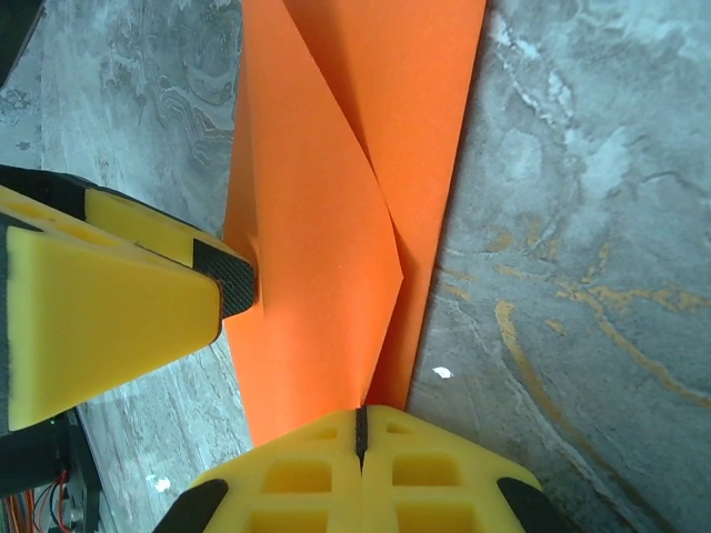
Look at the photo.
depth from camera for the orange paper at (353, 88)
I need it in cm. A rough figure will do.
9 cm
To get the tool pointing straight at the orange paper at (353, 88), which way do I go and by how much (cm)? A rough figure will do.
left 0 cm, then up 7 cm
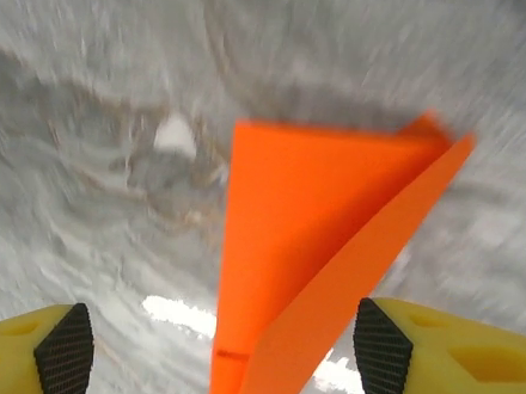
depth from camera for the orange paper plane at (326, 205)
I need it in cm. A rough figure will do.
17 cm
